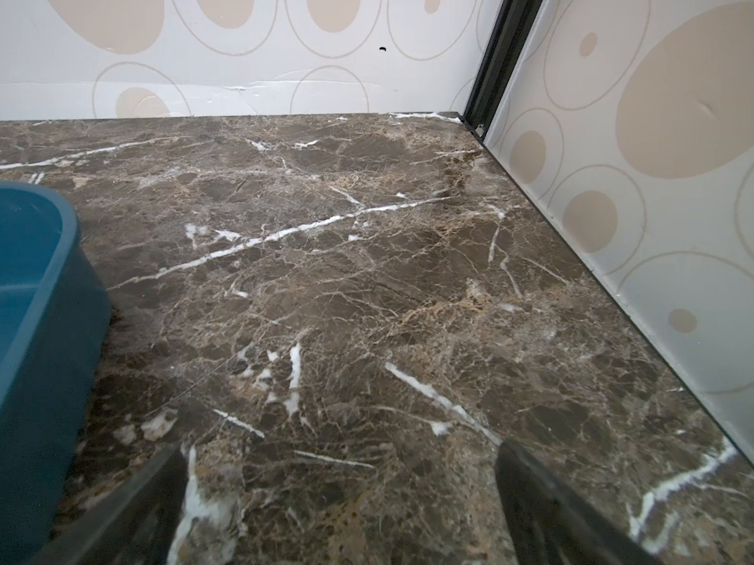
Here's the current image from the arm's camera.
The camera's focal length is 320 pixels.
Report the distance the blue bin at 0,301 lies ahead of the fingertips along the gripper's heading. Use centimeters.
10.1 cm.

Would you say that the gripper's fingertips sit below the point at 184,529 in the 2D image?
No.

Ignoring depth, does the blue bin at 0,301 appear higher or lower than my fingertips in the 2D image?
Higher.

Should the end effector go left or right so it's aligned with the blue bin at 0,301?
Left.

